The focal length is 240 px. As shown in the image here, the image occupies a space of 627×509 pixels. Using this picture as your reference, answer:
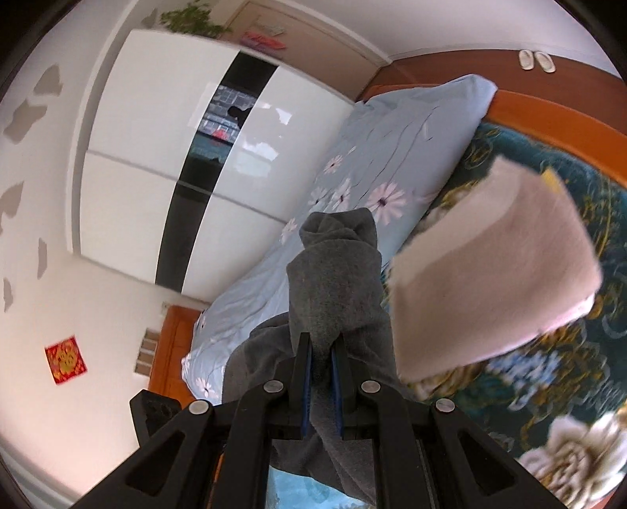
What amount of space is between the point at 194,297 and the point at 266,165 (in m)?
1.46

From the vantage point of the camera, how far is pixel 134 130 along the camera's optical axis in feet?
4.24

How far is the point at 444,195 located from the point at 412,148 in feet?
0.58

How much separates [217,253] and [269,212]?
22.52 inches

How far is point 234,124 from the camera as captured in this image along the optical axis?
1454 millimetres

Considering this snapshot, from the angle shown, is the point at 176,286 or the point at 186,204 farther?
the point at 176,286

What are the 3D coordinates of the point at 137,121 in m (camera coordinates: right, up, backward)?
(-1.297, 1.015, -1.258)

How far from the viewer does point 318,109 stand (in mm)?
1471

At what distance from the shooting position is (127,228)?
170.4cm

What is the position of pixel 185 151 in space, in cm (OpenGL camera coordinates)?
(-92.4, 76.0, -148.8)

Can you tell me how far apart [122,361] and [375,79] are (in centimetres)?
420.0

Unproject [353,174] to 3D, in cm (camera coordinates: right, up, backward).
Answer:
(15.6, 31.3, -91.2)

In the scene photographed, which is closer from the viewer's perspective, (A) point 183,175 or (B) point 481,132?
(B) point 481,132

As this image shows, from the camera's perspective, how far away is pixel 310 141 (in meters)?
1.58

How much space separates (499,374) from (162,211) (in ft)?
7.08

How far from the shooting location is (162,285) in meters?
2.11

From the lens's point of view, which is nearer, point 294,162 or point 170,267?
point 294,162

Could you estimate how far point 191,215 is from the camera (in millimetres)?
1766

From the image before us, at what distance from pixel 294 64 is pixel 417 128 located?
9.380 feet

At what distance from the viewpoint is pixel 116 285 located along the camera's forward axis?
184.4 centimetres

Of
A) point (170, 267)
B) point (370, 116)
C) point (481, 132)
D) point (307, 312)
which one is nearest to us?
point (307, 312)

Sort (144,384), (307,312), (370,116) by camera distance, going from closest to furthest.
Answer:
(307,312)
(370,116)
(144,384)

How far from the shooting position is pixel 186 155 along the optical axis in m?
1.51
